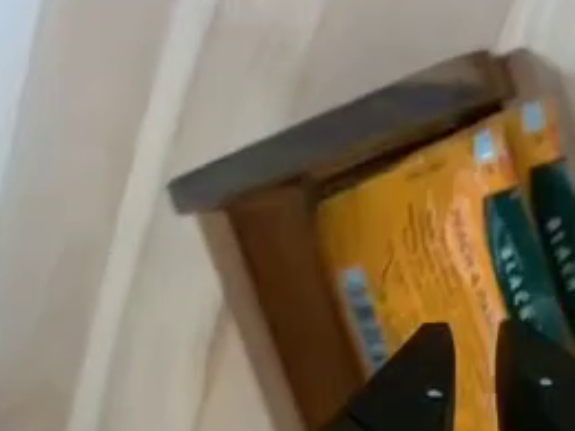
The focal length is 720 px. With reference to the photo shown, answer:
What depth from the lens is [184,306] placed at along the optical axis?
22.1 centimetres

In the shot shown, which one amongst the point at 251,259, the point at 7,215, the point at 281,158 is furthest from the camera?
the point at 7,215

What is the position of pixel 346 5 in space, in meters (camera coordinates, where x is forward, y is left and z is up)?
(0.188, -0.016, 0.055)

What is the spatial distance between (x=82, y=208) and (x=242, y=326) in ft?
0.317

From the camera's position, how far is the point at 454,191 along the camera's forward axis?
13.4cm

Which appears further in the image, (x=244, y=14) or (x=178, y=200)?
(x=244, y=14)

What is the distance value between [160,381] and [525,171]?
144mm

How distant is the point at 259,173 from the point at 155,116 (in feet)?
0.304

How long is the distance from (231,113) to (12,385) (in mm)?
126

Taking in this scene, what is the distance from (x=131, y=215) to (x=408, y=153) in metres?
0.111

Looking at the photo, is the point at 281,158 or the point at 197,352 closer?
the point at 281,158

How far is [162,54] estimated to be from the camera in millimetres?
214

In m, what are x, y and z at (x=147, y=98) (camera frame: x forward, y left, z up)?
(0.218, 0.040, 0.034)

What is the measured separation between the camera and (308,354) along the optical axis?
16.1cm

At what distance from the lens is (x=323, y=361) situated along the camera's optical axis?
0.536ft

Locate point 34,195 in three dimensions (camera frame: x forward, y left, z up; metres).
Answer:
(0.241, 0.079, 0.006)

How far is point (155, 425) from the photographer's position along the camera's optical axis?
232 mm

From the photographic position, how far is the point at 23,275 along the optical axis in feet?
0.813

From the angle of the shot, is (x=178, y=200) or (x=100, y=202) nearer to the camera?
(x=178, y=200)

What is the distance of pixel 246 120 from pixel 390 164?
69 millimetres

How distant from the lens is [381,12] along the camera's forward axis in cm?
18.4

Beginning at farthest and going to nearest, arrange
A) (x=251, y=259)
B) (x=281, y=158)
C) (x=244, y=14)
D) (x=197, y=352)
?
1. (x=197, y=352)
2. (x=244, y=14)
3. (x=251, y=259)
4. (x=281, y=158)

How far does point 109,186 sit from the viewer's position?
0.228m
